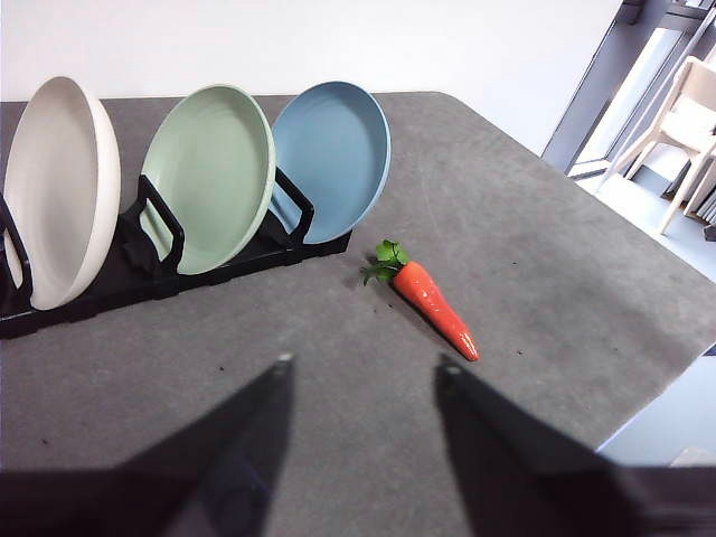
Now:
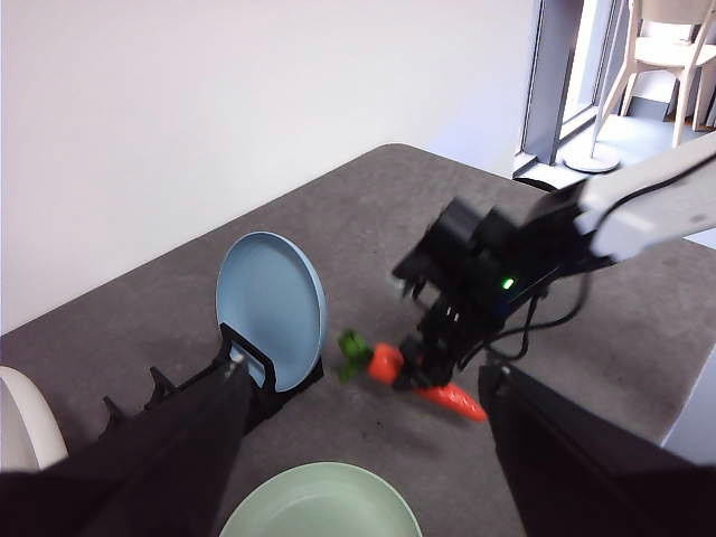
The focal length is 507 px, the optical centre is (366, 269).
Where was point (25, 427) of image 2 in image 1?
[94, 133]
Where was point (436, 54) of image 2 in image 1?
[516, 27]
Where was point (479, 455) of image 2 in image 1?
[479, 363]
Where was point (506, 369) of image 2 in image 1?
on the gripper
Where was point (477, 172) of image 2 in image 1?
[519, 147]
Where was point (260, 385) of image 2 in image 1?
[288, 229]
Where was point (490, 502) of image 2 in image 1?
hidden
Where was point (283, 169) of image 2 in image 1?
[343, 68]
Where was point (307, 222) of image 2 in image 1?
hidden
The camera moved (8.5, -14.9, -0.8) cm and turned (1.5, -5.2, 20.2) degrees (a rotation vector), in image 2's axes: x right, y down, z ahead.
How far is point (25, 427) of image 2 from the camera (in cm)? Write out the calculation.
In image 1: (94, 133)
Lens distortion: small
With the camera's turn undone = (94, 133) rotated by (-1.5, 5.2, -20.2) degrees = (125, 242)
Shift in y = 242 - 427 = -185 px
Pixels from centre = 242 - 269 = -27 px
Depth = (focal length × move down - pixels from centre × move ahead) / shift = (507 × (-14.9) - (-27) × (-0.8)) / (-185) = (-7554.3 - 21.6) / (-185) = -7575.9 / (-185) = 41.0 cm
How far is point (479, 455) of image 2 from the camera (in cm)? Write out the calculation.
In image 1: (479, 363)
Lens distortion: small
With the camera's turn undone = (479, 363) rotated by (-1.5, 5.2, -20.2) degrees = (557, 325)
Shift in y = 325 - 455 = -130 px
Pixels from centre = 325 - 269 = 56 px
Depth = (focal length × move down - pixels from centre × move ahead) / shift = (507 × (-14.9) - 56 × (-0.8)) / (-130) = (-7554.3 - (-44.8)) / (-130) = -7509.5 / (-130) = 57.8 cm
